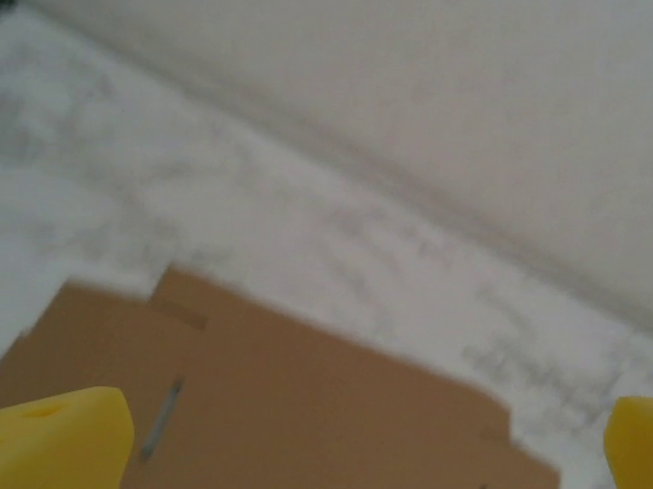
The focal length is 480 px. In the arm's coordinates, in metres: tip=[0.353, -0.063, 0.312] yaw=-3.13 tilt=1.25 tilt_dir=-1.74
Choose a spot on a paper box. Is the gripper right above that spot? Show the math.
Paper box: at (319, 466)
Where the gripper would land: below the image
Offset right in the image ≈ 0.109 m
Offset up in the image ≈ 0.079 m
Image right, in the arm's axes = (cos(yaw), sin(yaw)) = (cos(-3.13), sin(-3.13)) = (-1.000, -0.012)
Image up, in the arm's axes = (-sin(yaw), cos(yaw)) = (0.012, -1.000)
Move = offset right × image right + offset up × image up = 0.109 × (-1.000, -0.012) + 0.079 × (0.012, -1.000) = (-0.108, -0.080) m
Target = tip + move = (0.353, -0.063) + (-0.108, -0.080) = (0.245, -0.143) m
Distance to move = √((-0.108)² + (-0.080)²) = 0.134 m
Lined up (within 0.02 m)? 0.134 ≥ 0.02, so no
